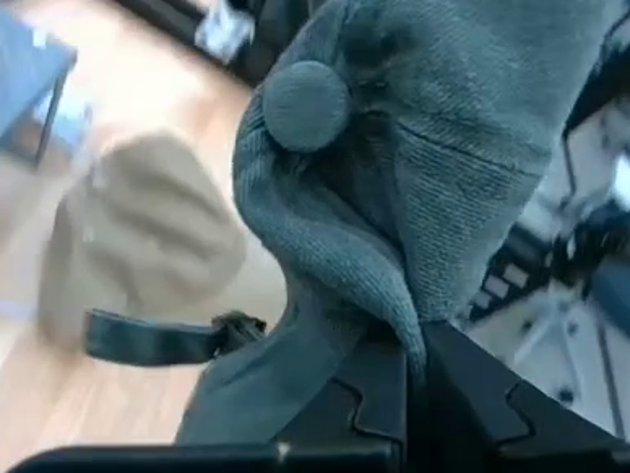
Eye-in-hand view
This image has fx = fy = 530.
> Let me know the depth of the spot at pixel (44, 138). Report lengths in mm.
482 mm
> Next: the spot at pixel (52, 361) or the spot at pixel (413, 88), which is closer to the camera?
the spot at pixel (413, 88)
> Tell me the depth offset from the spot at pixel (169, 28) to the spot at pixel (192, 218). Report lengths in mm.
-210 mm
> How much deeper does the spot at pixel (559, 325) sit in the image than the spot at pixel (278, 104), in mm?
2216 mm
